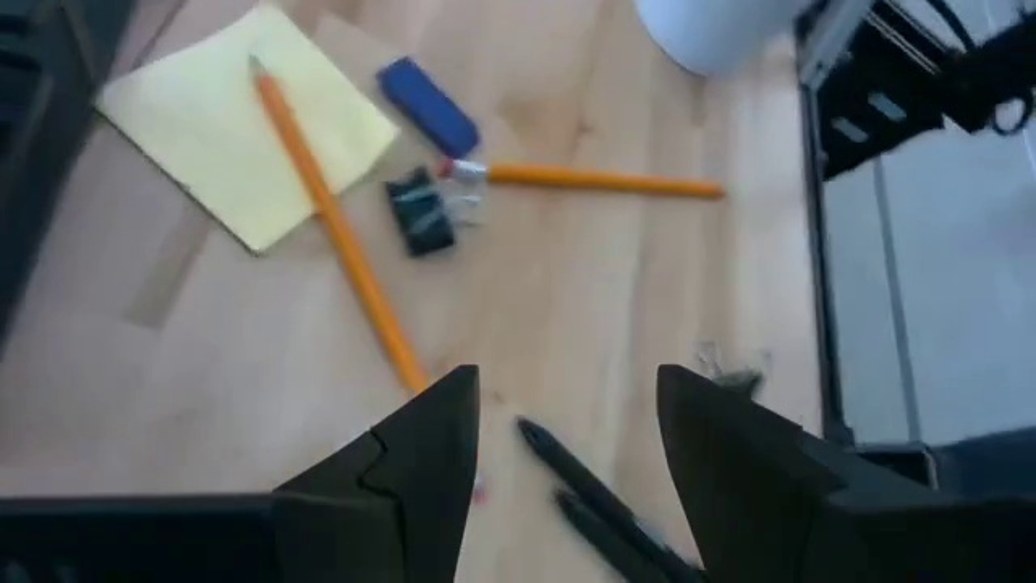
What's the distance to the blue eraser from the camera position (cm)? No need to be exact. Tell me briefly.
Around 23 centimetres.
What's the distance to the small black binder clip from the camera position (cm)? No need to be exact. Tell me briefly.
Around 21 centimetres.
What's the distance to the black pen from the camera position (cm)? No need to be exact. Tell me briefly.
Around 21 centimetres.
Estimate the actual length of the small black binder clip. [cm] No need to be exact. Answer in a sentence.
It comes to about 3 centimetres.
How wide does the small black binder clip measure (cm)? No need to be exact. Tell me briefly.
About 2 centimetres across.
